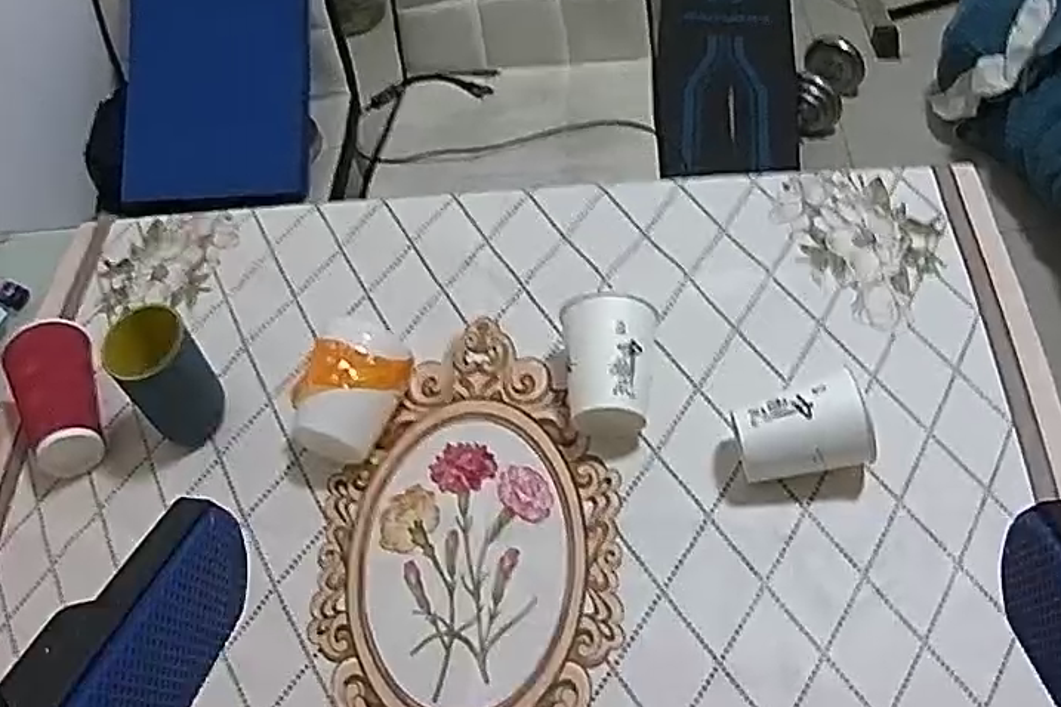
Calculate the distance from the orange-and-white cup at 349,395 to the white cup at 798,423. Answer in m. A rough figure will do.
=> approx. 0.32 metres
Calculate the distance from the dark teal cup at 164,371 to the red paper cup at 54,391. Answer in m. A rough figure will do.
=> approx. 0.13 metres
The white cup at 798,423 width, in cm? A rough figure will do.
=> approx. 6 centimetres
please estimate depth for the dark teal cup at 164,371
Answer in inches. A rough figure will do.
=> approx. 24 inches
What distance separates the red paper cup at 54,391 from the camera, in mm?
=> approx. 629 millimetres
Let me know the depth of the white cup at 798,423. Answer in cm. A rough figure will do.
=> approx. 60 centimetres
